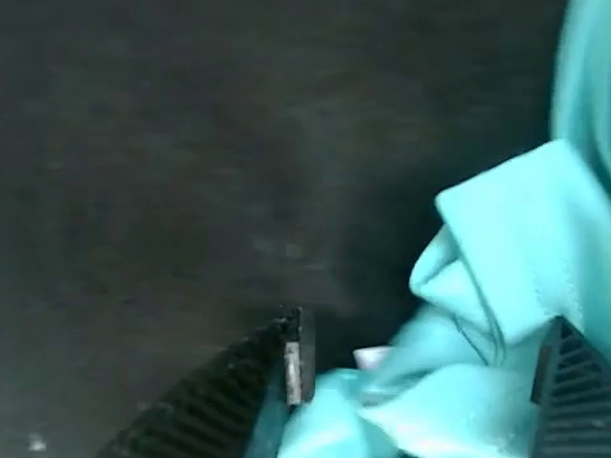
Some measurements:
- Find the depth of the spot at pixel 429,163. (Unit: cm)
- The spot at pixel 429,163 sits about 14.2 centimetres away.
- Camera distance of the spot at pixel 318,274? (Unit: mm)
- About 156 millimetres from the camera.
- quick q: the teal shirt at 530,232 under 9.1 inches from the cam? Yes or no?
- Yes.
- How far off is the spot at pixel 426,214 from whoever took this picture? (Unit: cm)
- It's 14.8 centimetres away.
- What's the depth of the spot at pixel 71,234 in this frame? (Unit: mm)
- Roughly 156 millimetres.
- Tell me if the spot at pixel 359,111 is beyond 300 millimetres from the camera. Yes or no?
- No.
